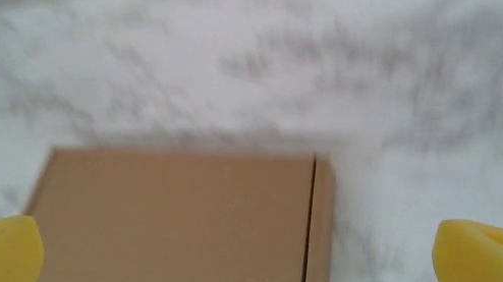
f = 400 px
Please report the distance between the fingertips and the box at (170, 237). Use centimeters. About 23.4 cm.
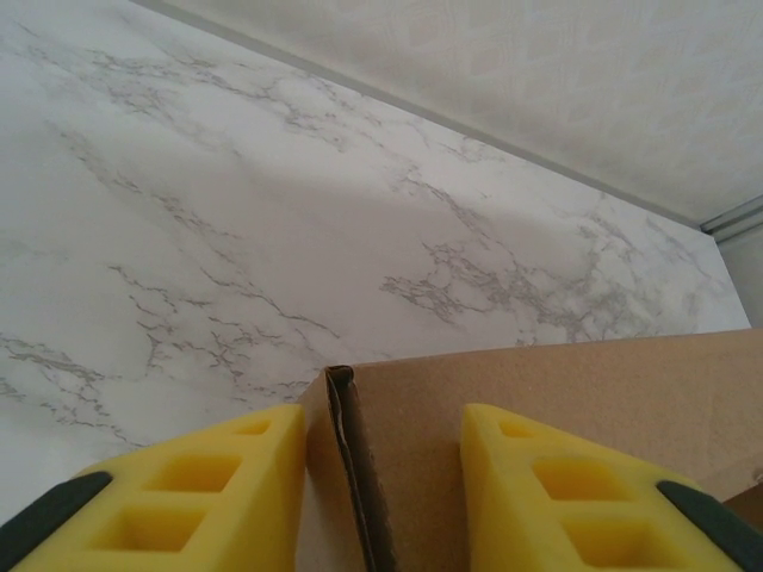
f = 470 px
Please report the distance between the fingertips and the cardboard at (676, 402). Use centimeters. About 10.0 cm.
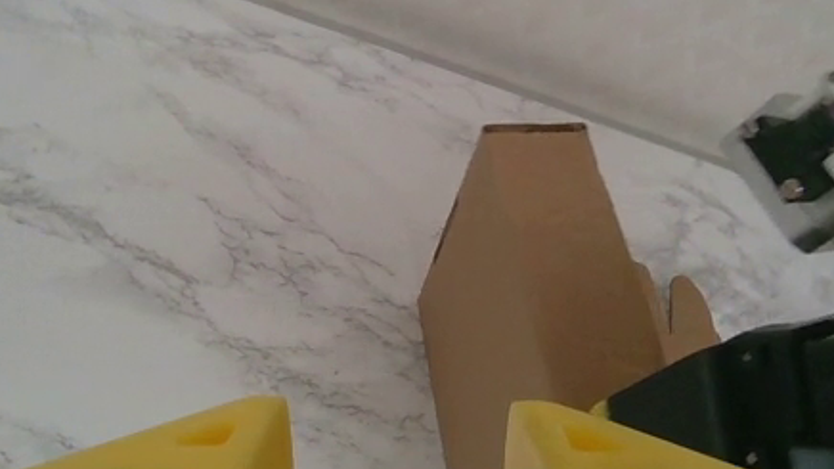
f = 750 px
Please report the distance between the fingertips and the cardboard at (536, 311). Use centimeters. About 19.5 cm.
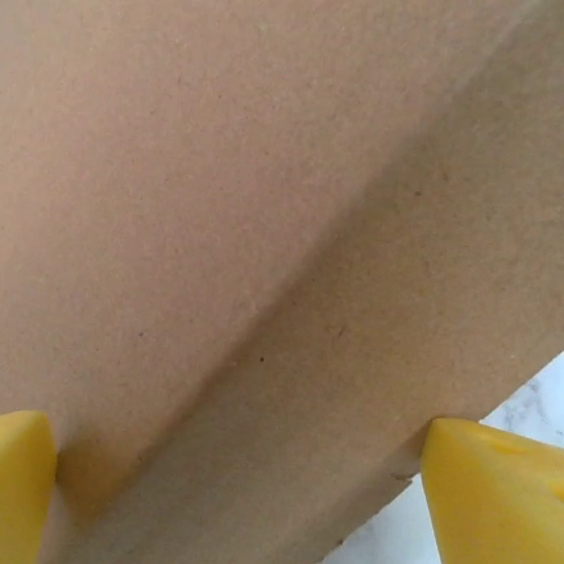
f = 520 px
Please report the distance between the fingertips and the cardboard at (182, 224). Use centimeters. About 4.2 cm.
